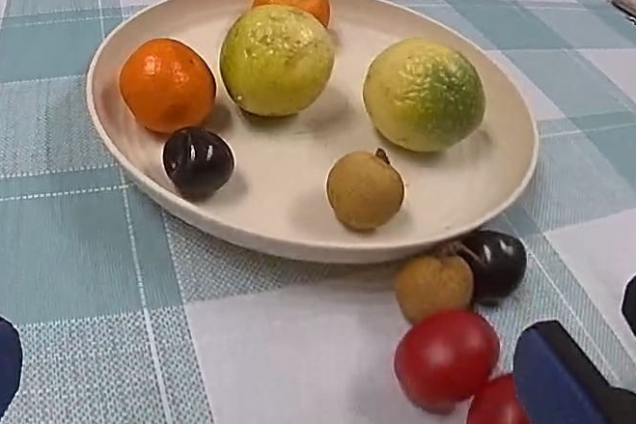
To reach the plate @ 274,208, the orange @ 167,85 would have to move horizontally in the image, toward the right.
The plate @ 274,208 is placed, relative to the green fruit @ 425,98, to the left in this shot.
The vertical direction in the picture that takes the plate @ 274,208 to the green fruit @ 425,98 is up.
Toward the plate @ 274,208, the orange @ 167,85 must move in the image in this vertical direction: down.
